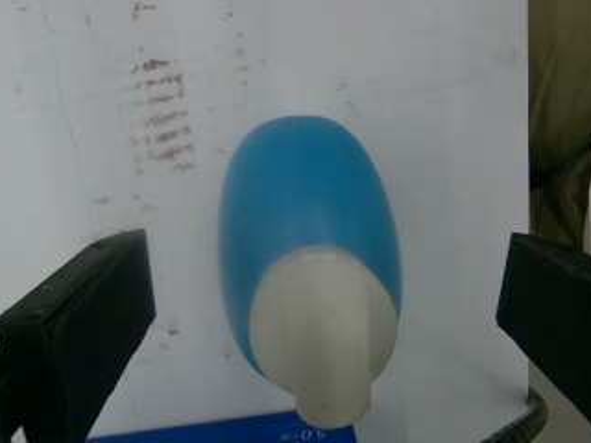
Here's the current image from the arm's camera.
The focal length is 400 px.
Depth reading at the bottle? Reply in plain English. Roughly 86 millimeters.
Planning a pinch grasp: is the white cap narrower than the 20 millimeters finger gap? no
